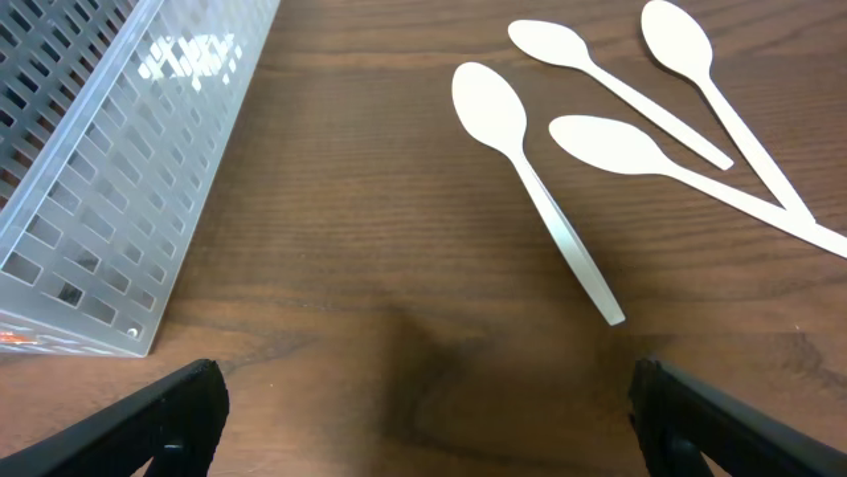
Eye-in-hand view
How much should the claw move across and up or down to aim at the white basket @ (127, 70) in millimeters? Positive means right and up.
(-122, 60)
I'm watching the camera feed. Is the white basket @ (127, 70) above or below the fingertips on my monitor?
above
